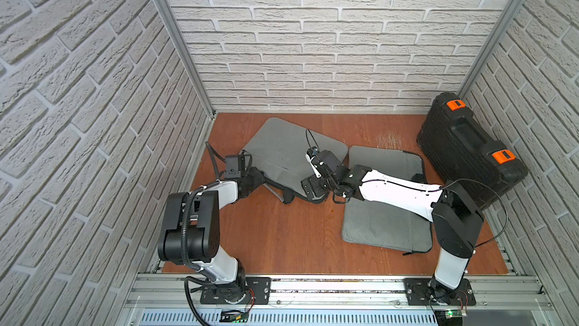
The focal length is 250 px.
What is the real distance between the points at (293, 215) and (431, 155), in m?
0.595
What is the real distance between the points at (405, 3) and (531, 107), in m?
0.531
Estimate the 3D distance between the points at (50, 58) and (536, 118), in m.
1.247
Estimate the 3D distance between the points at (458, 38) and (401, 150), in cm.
49.0
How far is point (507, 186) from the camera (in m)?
0.731
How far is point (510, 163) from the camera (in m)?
0.724
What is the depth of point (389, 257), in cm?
82.4
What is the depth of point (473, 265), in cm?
81.0
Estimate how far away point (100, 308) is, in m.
0.645
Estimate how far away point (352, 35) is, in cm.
97.2
